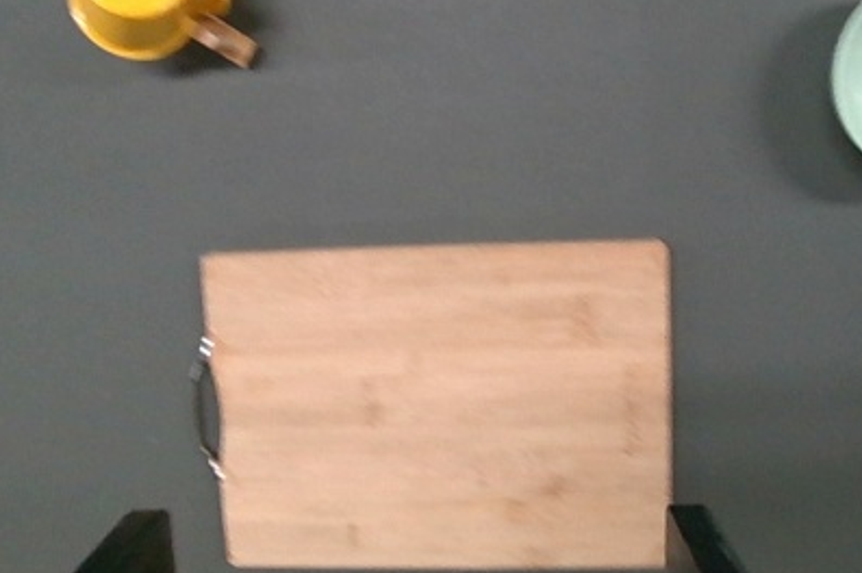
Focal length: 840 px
### Please work out how wide the wooden cutting board is. (in cm) No need to be exact.
33 cm

